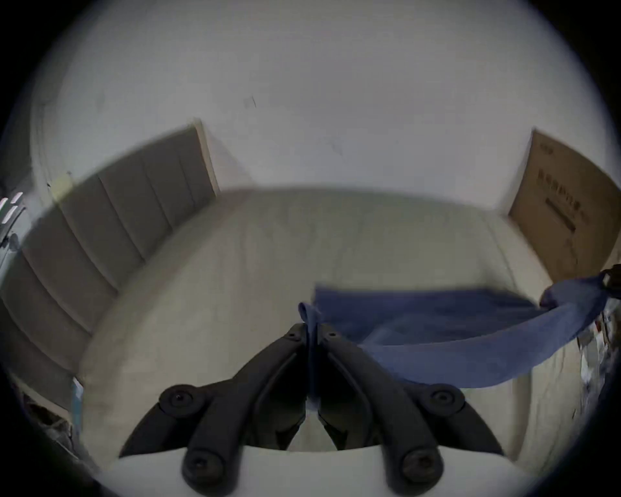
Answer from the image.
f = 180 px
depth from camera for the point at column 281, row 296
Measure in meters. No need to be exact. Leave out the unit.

0.34

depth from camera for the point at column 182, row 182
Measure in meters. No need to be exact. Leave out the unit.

0.59

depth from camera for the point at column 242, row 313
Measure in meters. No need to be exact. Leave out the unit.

0.31

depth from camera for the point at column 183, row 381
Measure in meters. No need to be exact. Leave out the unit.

0.20

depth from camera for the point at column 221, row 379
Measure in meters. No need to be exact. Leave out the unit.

0.22

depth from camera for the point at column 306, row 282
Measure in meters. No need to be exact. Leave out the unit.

0.36

